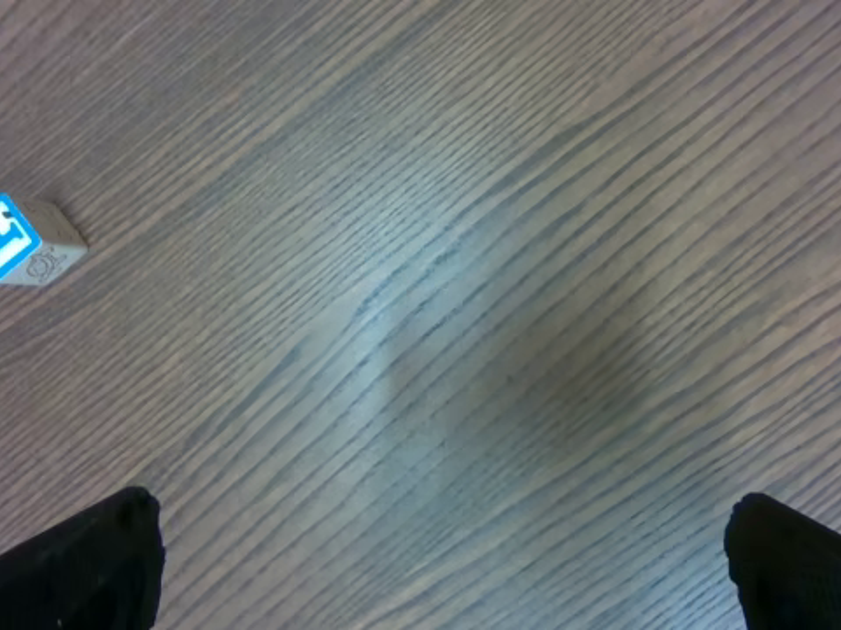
Determine how far the end effector tips are from the blue-faced cube. Use cm.
Around 25.5cm, I'd say.
